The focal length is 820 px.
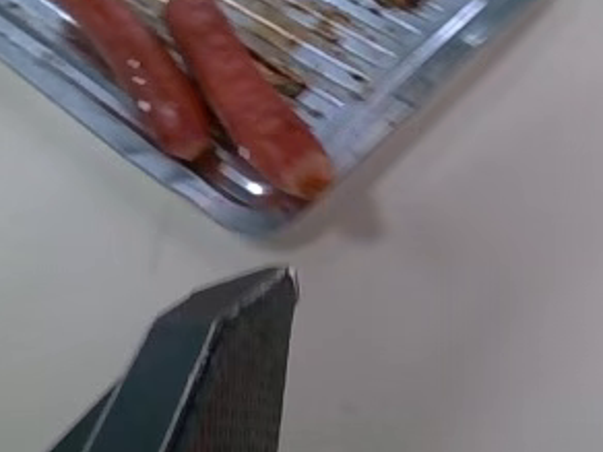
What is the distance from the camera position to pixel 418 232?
21.4 cm

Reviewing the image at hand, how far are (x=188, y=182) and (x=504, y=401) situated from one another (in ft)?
0.351

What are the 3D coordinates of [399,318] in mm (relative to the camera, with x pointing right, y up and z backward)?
(24, -23, -199)

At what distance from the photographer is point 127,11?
260 mm

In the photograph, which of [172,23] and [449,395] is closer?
[449,395]

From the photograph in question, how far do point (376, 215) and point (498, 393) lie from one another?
0.200 ft

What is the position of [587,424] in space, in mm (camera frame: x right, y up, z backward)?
(62, -43, -170)

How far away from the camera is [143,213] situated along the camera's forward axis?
0.754 feet

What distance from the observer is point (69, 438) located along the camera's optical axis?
67 mm

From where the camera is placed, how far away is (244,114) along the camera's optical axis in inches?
8.82

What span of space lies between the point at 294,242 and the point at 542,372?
7.3 cm

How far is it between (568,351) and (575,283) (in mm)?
20

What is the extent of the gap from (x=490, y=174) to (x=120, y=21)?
12.1 centimetres

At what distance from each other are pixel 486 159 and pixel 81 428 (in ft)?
0.572

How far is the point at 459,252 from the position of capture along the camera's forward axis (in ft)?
0.683

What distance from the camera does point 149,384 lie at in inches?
2.78

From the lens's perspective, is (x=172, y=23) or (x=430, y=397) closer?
(x=430, y=397)

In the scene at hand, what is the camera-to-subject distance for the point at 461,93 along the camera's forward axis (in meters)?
0.240

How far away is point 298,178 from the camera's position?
0.213 metres

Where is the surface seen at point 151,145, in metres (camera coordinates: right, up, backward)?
(-0.042, 0.023, -0.244)
